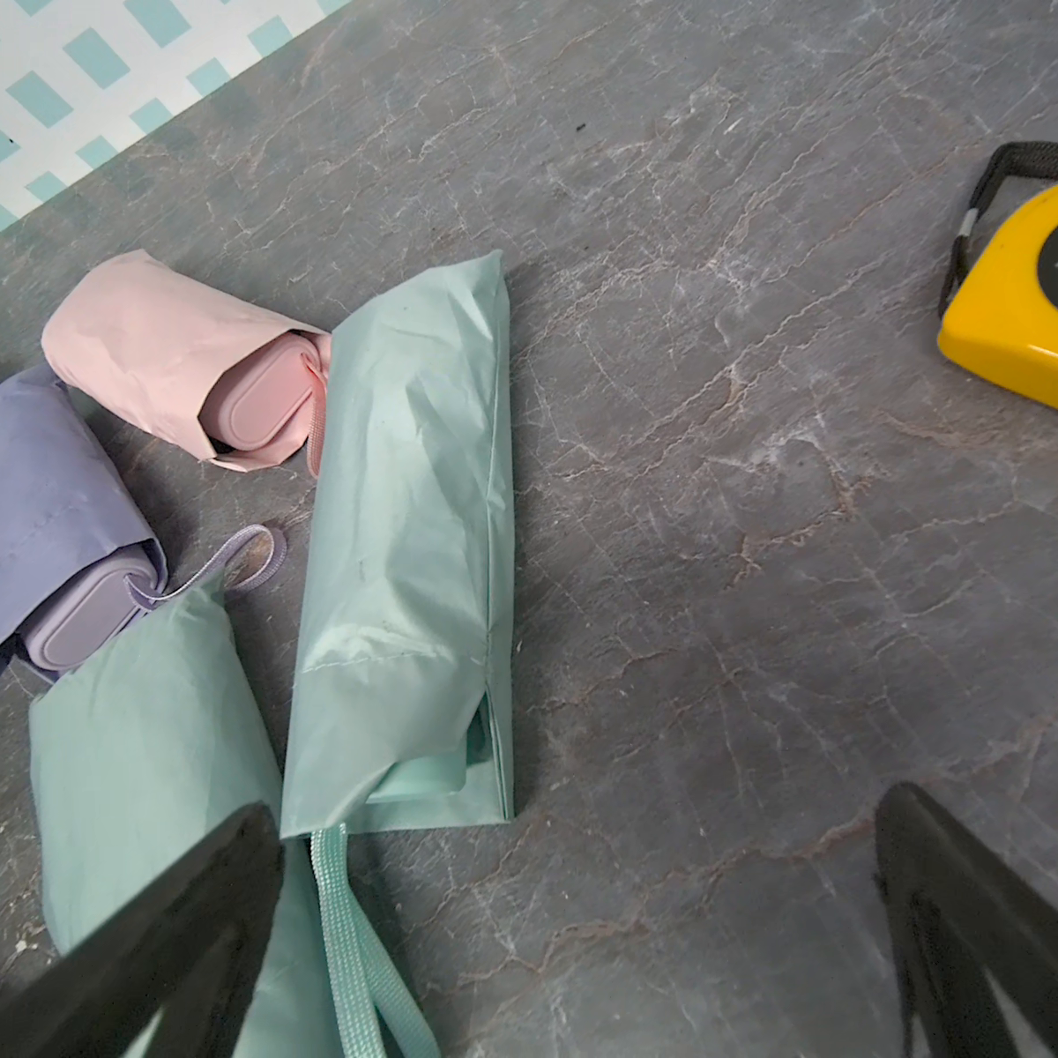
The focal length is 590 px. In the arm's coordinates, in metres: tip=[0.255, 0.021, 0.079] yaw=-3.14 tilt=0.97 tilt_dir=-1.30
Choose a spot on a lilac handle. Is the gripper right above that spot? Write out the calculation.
Lilac handle: pixel (85, 614)
Where the gripper would land: (668, 841)
Error right in the image ~ -0.231 m
Error up in the image ~ 0.074 m
Image right, in the arm's axes = (cos(yaw), sin(yaw)) = (cos(-3.14), sin(-3.14)) = (-1.000, -0.002)
Image up, in the arm's axes = (-sin(yaw), cos(yaw)) = (0.002, -1.000)
Move = error right * image right + error up * image up = -0.231 * (-1.000, -0.002) + 0.074 * (0.002, -1.000) = (0.231, -0.074) m
New position = tip + move = (0.255, 0.021) + (0.231, -0.074) = (0.486, -0.053) m
Length of the move = sqrt(0.231**2 + (-0.074)**2) = 0.243 m
Lined up (within 0.02 m)? 0.243 >= 0.02, so no
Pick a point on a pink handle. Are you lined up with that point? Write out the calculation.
Pink handle: pixel (264, 404)
Where the gripper would land: (668, 841)
Error right in the image ~ -0.155 m
Error up in the image ~ 0.150 m
Image right, in the arm's axes = (cos(yaw), sin(yaw)) = (cos(-3.14), sin(-3.14)) = (-1.000, -0.002)
Image up, in the arm's axes = (-sin(yaw), cos(yaw)) = (0.002, -1.000)
Move = error right * image right + error up * image up = -0.155 * (-1.000, -0.002) + 0.150 * (0.002, -1.000) = (0.155, -0.150) m
New position = tip + move = (0.255, 0.021) + (0.155, -0.150) = (0.410, -0.129) m
Length of the move = sqrt(0.155**2 + (-0.150)**2) = 0.216 m
Lined up (within 0.02 m)? 0.216 >= 0.02, so no
